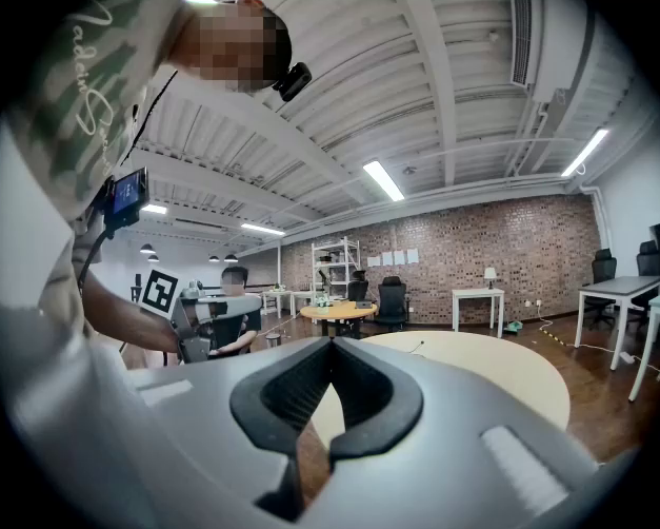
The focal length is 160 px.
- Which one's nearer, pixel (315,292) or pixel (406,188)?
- Pixel (406,188).
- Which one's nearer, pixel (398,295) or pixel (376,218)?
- Pixel (398,295).
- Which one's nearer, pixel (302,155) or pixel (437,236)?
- Pixel (302,155).
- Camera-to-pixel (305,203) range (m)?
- 3.67 m.
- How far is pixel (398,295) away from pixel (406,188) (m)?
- 2.22 m.
